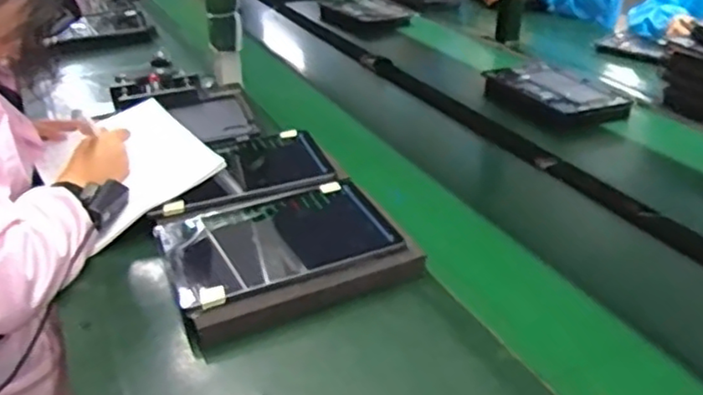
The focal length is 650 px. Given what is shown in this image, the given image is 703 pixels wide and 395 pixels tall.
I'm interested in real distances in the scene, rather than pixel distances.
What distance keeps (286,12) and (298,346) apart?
1.407 m

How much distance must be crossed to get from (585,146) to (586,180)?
23.9cm

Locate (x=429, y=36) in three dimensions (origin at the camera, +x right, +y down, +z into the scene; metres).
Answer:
(0.207, -0.426, 1.715)

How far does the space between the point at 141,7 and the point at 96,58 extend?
9.49 inches

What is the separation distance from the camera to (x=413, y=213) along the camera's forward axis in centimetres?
90.6

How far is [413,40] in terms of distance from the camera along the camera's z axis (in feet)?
5.669

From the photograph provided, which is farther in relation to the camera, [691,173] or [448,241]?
[691,173]

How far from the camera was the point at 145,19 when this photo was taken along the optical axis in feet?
5.402

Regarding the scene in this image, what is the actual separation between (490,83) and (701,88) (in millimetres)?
374

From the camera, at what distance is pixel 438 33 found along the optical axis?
1723 mm

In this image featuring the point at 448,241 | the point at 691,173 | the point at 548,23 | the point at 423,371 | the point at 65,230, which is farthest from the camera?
the point at 548,23

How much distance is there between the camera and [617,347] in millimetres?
704

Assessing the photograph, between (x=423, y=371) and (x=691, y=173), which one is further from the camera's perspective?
(x=691, y=173)

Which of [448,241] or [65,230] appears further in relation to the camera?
[448,241]

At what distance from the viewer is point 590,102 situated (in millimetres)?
1152

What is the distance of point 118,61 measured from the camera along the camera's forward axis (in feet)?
4.743

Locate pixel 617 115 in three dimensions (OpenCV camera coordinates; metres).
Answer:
(0.474, -0.147, 1.157)

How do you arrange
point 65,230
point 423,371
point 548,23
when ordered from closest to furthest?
point 423,371 < point 65,230 < point 548,23

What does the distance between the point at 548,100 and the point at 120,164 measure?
0.741 m

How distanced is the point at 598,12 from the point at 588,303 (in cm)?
129.9

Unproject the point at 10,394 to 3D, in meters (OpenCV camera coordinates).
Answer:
(-0.478, 0.276, 0.909)

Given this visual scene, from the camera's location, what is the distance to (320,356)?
2.106 ft

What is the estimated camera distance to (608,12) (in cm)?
182.3
